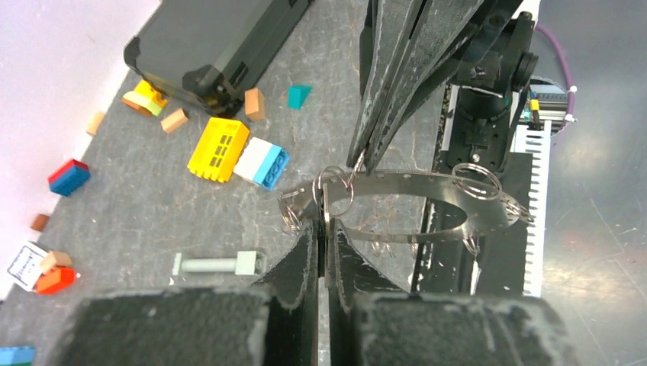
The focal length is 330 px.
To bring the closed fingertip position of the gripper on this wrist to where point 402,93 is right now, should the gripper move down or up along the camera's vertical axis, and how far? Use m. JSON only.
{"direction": "up", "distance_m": 0.052}

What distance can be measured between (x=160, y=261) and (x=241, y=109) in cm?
29.0

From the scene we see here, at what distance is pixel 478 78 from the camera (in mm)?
346

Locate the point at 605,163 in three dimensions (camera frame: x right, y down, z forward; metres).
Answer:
(0.323, -0.024, 0.381)

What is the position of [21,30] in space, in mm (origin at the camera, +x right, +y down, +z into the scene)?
(-560, -281, 599)

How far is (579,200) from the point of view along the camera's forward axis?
1.229ft

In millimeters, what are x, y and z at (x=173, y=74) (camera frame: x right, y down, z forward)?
(-250, -177, 528)

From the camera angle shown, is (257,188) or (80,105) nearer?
(257,188)

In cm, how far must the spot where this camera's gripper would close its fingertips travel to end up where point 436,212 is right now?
30.5

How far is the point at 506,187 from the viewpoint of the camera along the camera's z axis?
40.3cm

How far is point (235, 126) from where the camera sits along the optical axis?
544 millimetres

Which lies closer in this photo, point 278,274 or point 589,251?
point 278,274

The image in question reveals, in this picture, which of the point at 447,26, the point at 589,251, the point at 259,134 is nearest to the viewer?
the point at 447,26

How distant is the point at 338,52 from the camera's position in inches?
22.70

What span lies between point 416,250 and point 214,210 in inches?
12.49

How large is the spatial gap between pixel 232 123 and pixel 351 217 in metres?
0.258

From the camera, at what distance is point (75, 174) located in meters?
0.632

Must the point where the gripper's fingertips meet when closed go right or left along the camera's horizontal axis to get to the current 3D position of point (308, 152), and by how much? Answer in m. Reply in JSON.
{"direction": "left", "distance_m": 0.029}

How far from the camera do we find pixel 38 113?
63.7cm

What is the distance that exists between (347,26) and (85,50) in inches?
22.10

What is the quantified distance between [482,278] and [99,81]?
84.5 centimetres

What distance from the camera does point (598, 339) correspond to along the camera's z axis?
1.063 feet

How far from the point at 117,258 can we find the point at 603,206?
70.0 centimetres

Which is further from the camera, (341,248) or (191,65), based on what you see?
(191,65)

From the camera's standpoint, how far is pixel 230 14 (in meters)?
0.549

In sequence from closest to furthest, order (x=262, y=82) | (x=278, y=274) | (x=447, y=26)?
(x=278, y=274) → (x=447, y=26) → (x=262, y=82)

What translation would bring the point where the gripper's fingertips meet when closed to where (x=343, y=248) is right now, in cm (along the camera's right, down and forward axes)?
(0.7, 0.2, -4.4)
